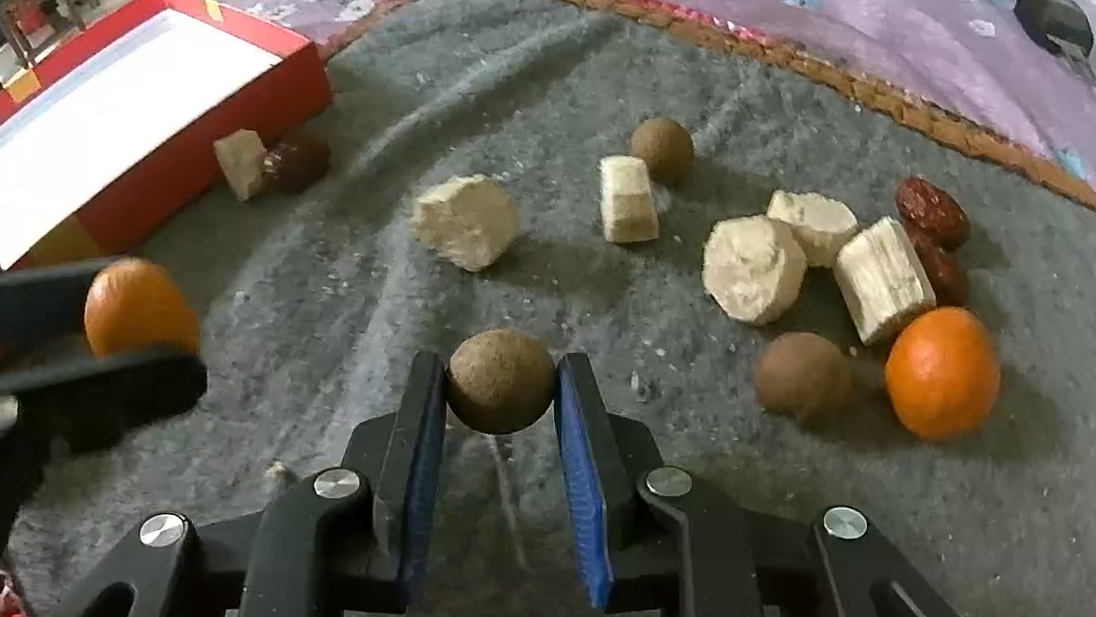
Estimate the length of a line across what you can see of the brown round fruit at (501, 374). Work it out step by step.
Actual span ≈ 2.1 cm
Opposite edges: (501, 329), (501, 434)
Span in pixels = 434 − 329 = 105 px
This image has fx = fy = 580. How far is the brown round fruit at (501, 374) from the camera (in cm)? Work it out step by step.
Depth = focal length × actual span ÷ span in pixels = 580 × 2.1 ÷ 105 = 11.6 cm
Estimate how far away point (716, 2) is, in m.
0.252
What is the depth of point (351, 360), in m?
0.167
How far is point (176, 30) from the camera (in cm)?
35.2
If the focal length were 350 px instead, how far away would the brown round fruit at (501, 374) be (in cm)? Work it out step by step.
Depth = focal length × actual span ÷ span in pixels = 350 × 2.1 ÷ 105 = 7.0 cm
